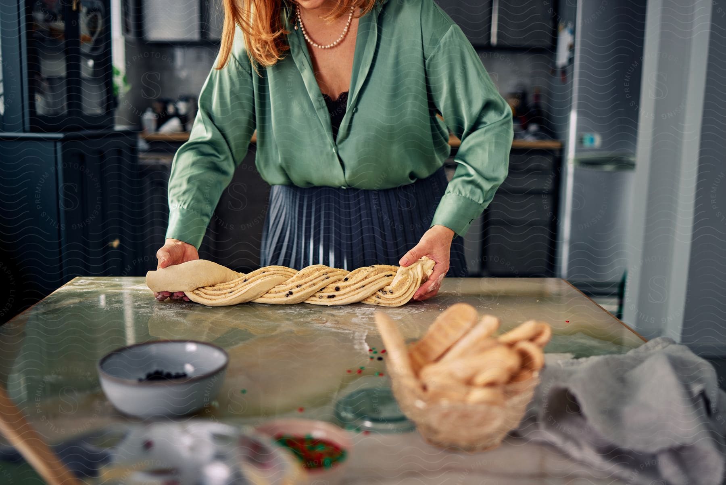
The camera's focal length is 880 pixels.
Operator: What's the camera depth reading for the ladyfinger biscuit at pixel (443, 334)? Answer in meters. Round it. Answer in a sentence.
Robot: The ladyfinger biscuit at pixel (443, 334) appears at a camera distance of 1.0 m.
Operator: Compare the braided dough with the white ceramic bowl at pixel (163, 391): which one is closer to the camera? Answer in a sentence.
Robot: Weighing the braided dough against the white ceramic bowl at pixel (163, 391) for camera distance, the nearer is the white ceramic bowl.
Operator: Depth of the navy pleated skirt from the viewer? Answer in meters. Round it. Answer in a sentence.
Robot: The scene depth at the navy pleated skirt is 1.7 m.
Operator: Calculate the distance from the ladyfinger biscuit at pixel (443, 334) to the pearl necklace at pixel (317, 44). Answer in meters. Round it. Reply in plain English.
Robot: Straight-line distance, the ladyfinger biscuit at pixel (443, 334) to the pearl necklace at pixel (317, 44): 0.8 m.
Operator: Given the shirt cuff at pixel (457, 213) and the spot at (599, 385), return the one farther from the camera. Answer in a sentence.
Robot: As for the shirt cuff at pixel (457, 213) and the spot at (599, 385), the farther away is the shirt cuff at pixel (457, 213).
Operator: How much distance separates the camera from the pearl necklace? Answer in meters. Round it. Answer in a sentence.
Robot: The pearl necklace appears at a camera distance of 1.6 m.
Operator: Could you tell me how far apart the white ceramic bowl at pixel (163, 391) and the shirt cuff at pixel (457, 213) really are? Answer in meters. Round it. Reply in plain English.
Robot: Straight-line distance, the white ceramic bowl at pixel (163, 391) to the shirt cuff at pixel (457, 213): 0.7 m.
